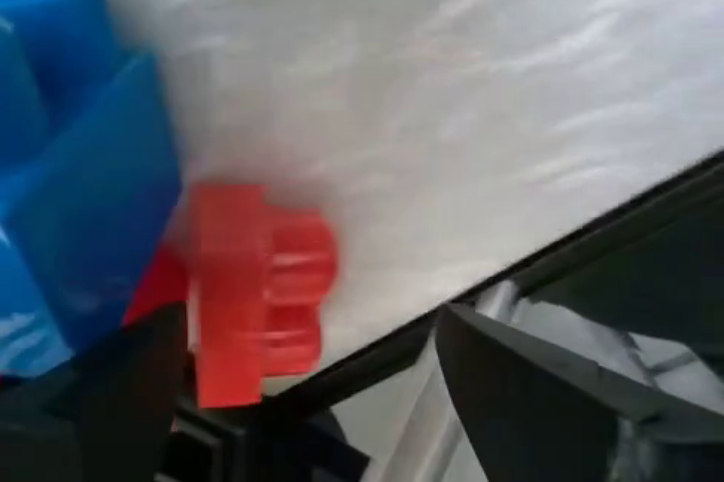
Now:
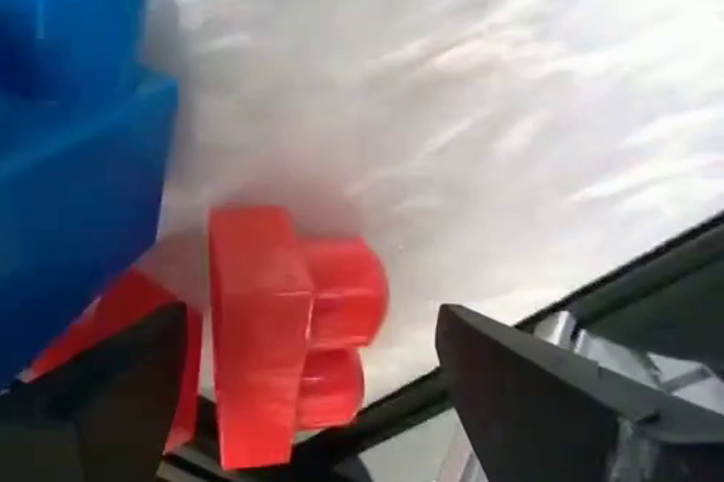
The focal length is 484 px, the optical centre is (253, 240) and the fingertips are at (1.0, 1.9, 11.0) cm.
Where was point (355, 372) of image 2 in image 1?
[313, 326]
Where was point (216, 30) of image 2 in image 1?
[196, 31]
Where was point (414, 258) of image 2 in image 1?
[368, 229]
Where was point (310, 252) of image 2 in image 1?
[276, 223]
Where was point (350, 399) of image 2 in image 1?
[310, 350]
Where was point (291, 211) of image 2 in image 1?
[263, 187]
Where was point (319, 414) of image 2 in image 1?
[280, 364]
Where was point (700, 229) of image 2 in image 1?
[623, 209]
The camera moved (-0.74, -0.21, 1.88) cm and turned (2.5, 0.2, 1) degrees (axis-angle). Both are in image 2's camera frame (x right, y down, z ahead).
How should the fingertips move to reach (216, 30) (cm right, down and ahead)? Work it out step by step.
In image 1: (196, 31)
Lens distortion: small
Corrected for the turn = (196, 31) rotated by (-2.5, -0.2, -1) degrees = (192, 57)
Parallax in y = 57 − 30 = 27 px
Pixels from centre = 57 − 240 = -183 px
Depth = (focal length × move down − pixels from centre × move ahead) ÷ parallax = (484 × (-0.21) − (-183) × 1.88) ÷ 27 = (-101.64 − (-344.04)) ÷ 27 = 242.4 ÷ 27 = 9.0 cm
Right of the camera = (x − centre x) × depth ÷ focal length = (216 − 253) × 9.0 ÷ 484 = -0.7 cm
Down from the camera = (y − centre y) × depth ÷ focal length = (30 − 240) × 9.0 ÷ 484 = -3.9 cm
Offset = (right, down, depth) − fingertips = (-0.7, -3.9, 9.0) − (1.0, 1.9, 11.0) = (-1.7, -5.8, -2.0) cm
Between the fingers? no
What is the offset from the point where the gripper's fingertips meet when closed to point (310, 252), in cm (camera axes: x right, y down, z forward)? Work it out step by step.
In image 1: (276, 223)
Lens distortion: small
Corrected for the turn = (276, 223) rotated by (-2.5, -0.2, -1) degrees = (274, 244)
Parallax in x = 274 − 310 = -36 px
Pixels from centre = 274 − 253 = 21 px
Depth = (focal length × move right − pixels from centre × move ahead) ÷ parallax = (484 × (-0.74) − 21 × 1.88) ÷ (-36) = (-358.16 − 39.48) ÷ (-36) = -397.64 ÷ (-36) = 11.0 cm
Right of the camera = (x − centre x) × depth ÷ focal length = (310 − 253) × 11.0 ÷ 484 = 1.3 cm
Down from the camera = (y − centre y) × depth ÷ focal length = (252 − 240) × 11.0 ÷ 484 = 0.3 cm
Offset = (right, down, depth) − fingertips = (1.3, 0.3, 11.0) − (1.0, 1.9, 11.0) = (0.3, -1.6, 0.0) cm
Between the fingers? maybe
